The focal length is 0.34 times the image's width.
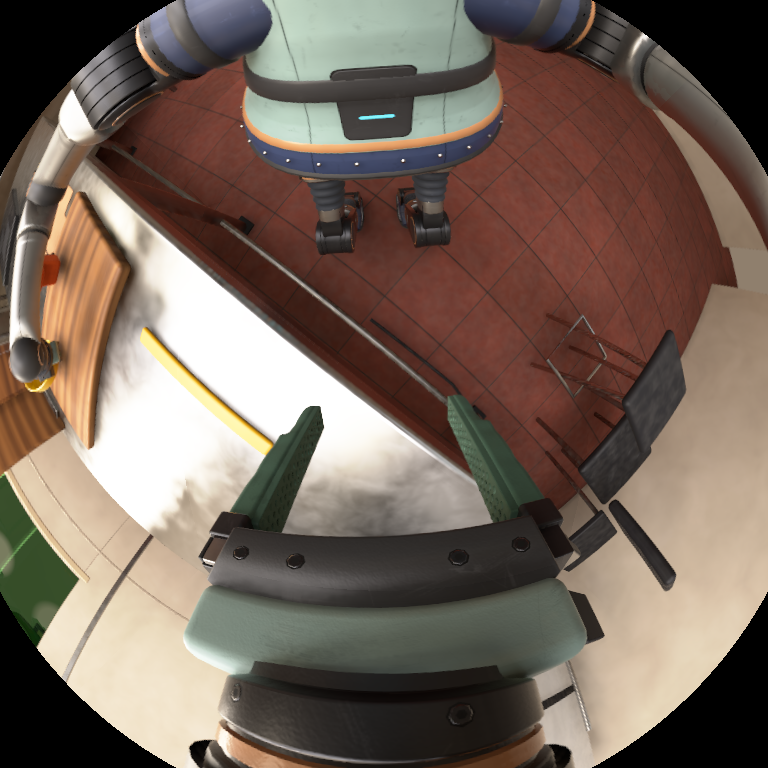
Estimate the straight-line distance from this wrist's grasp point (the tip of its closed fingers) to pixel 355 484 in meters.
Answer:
0.24

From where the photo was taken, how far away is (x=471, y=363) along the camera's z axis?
1225 millimetres

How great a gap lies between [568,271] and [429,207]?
98.2cm

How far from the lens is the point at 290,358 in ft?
0.99

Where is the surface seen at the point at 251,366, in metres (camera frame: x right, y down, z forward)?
(-0.168, -0.022, 0.304)

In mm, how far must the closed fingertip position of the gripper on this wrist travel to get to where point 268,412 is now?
221

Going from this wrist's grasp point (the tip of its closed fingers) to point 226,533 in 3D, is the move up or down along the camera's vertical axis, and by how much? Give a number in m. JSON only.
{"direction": "down", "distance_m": 0.028}

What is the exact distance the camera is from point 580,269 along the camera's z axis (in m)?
1.04

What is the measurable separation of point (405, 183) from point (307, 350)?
109.6 centimetres

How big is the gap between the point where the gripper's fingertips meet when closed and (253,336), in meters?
0.22

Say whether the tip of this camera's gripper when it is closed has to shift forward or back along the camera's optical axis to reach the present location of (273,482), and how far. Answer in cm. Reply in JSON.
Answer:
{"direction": "back", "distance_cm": 7.4}

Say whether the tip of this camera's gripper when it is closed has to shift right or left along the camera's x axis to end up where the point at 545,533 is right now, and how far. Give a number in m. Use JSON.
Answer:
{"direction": "right", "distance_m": 0.046}

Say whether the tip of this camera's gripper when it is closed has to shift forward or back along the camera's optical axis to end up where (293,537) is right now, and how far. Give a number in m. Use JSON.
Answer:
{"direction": "back", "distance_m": 0.111}

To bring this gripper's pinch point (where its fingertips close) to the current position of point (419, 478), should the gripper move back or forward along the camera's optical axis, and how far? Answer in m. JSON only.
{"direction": "forward", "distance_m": 0.190}

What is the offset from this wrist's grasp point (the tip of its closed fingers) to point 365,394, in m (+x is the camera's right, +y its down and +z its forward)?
(-0.023, -0.005, 0.156)

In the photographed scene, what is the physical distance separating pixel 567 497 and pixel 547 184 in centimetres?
210.2

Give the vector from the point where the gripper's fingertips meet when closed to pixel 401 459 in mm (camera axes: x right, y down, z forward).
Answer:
(23, 84, 178)

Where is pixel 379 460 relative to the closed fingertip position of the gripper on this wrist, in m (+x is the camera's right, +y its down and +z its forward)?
(-0.007, 0.085, 0.179)

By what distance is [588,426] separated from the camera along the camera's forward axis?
1350 mm

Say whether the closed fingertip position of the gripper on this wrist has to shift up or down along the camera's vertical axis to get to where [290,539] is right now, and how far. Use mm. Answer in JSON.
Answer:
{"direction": "down", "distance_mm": 21}
